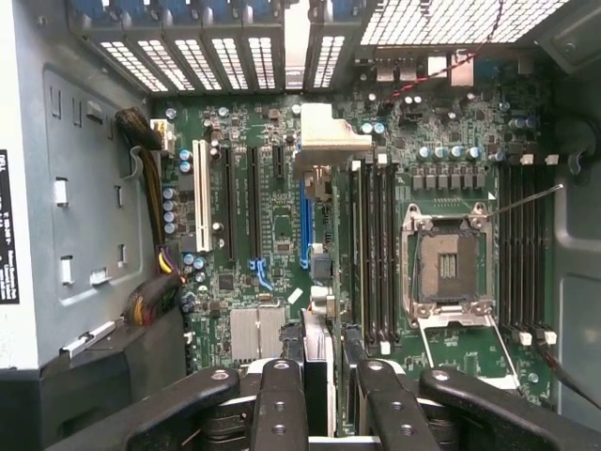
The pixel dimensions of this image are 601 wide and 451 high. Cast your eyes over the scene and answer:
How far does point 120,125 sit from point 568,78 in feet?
1.083

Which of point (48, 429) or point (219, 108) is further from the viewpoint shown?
point (219, 108)

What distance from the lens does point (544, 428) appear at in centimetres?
7.7

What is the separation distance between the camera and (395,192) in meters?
0.300

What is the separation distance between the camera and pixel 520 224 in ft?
0.992

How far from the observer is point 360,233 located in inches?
11.44

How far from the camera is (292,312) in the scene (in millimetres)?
302

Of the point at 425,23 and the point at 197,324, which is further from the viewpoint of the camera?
the point at 197,324

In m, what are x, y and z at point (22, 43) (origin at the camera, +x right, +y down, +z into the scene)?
(-0.117, -0.078, 0.154)

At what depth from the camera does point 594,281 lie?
269 mm

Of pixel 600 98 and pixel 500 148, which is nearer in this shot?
pixel 600 98

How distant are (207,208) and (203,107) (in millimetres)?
81

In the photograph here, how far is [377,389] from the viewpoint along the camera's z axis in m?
0.093

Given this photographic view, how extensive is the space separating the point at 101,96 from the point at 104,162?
0.039 metres

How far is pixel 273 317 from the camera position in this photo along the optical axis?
11.76 inches

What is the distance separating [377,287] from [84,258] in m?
0.209

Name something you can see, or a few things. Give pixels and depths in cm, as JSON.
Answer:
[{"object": "gpu", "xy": [319, 362], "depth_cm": 12.4}, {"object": "CPU socket", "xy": [446, 267], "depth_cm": 30.3}]

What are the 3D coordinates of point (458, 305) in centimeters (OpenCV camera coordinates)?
(13.1, 6.2, 30.3)
